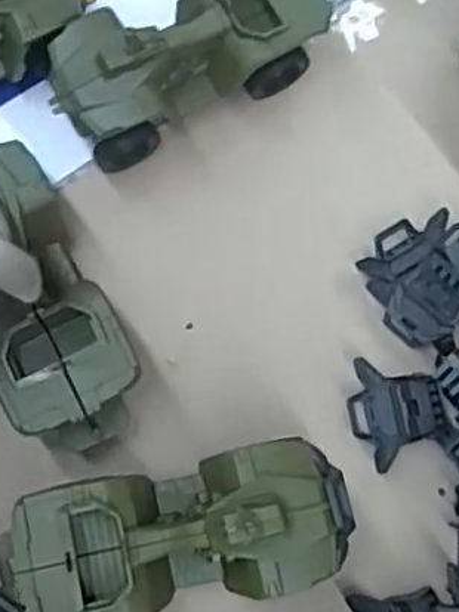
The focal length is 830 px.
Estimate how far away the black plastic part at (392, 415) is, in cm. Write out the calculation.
Endpoints: (379, 371), (379, 473)
Real size ≈ 6.3 cm
Size in pixels = 473 − 371 = 102 px
Depth = focal length × real size / size in pixels = 830 × 6.3 / 102 = 51.3 cm
